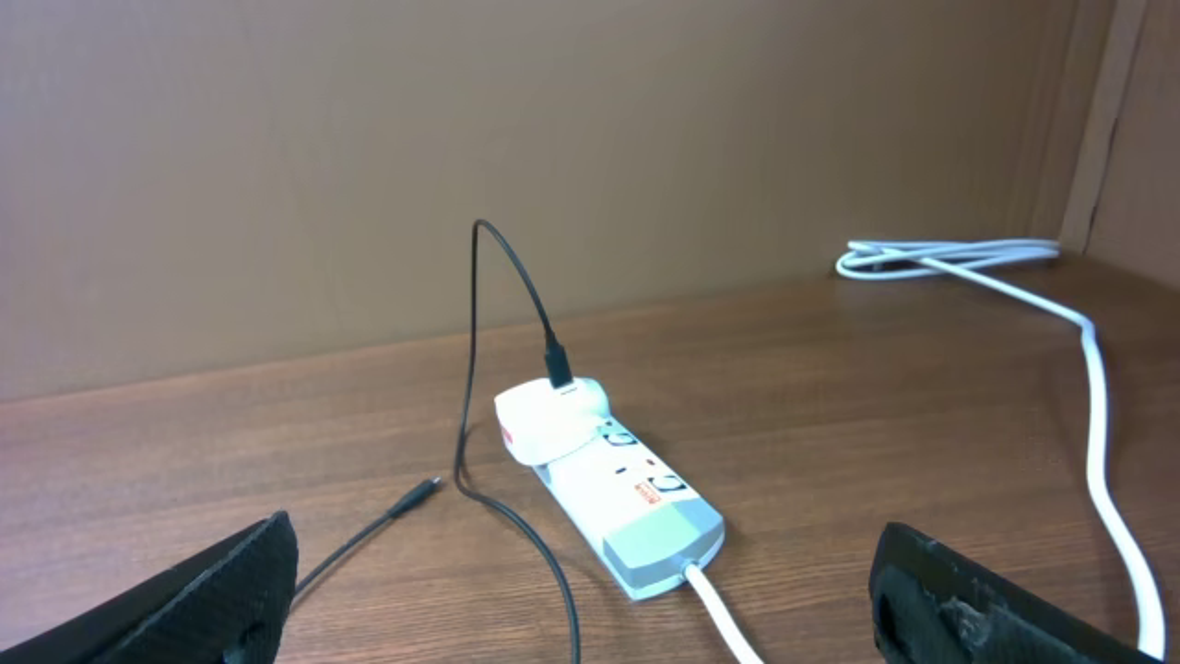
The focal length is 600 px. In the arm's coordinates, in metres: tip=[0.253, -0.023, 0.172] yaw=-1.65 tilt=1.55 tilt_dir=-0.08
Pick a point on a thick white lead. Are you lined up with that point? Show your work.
Thick white lead: pixel (1096, 460)
Where the gripper would land if lowered straight down: below the picture
Offset right in the picture ≈ 0.270 m
Offset up in the picture ≈ 0.203 m
Picture right, in the arm's axes = (cos(yaw), sin(yaw)) = (cos(-1.65), sin(-1.65)) = (-0.079, -0.997)
Picture up, in the arm's axes = (-sin(yaw), cos(yaw)) = (0.997, -0.079)
Move = offset right × picture right + offset up × picture up = 0.270 × (-0.079, -0.997) + 0.203 × (0.997, -0.079) = (0.181, -0.285) m
New position = tip + move = (0.253, -0.023) + (0.181, -0.285) = (0.434, -0.308) m
Length of the move = √(0.181² + (-0.285)²) = 0.338 m
Lined up (within 0.02 m)? 0.338 ≥ 0.02, so no
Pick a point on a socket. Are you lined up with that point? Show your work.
Socket: pixel (618, 489)
Where the gripper would land if lowered straight down: below the picture
Offset right in the picture ≈ -0.002 m
Offset up in the picture ≈ 0.199 m
Picture right, in the arm's axes = (cos(yaw), sin(yaw)) = (cos(-1.65), sin(-1.65)) = (-0.079, -0.997)
Picture up, in the arm's axes = (-sin(yaw), cos(yaw)) = (0.997, -0.079)
Move = offset right × picture right + offset up × picture up = -0.002 × (-0.079, -0.997) + 0.199 × (0.997, -0.079) = (0.199, -0.014) m
New position = tip + move = (0.253, -0.023) + (0.199, -0.014) = (0.452, -0.037) m
Length of the move = √(0.199² + (-0.014)²) = 0.199 m
Lined up (within 0.02 m)? 0.199 ≥ 0.02, so no
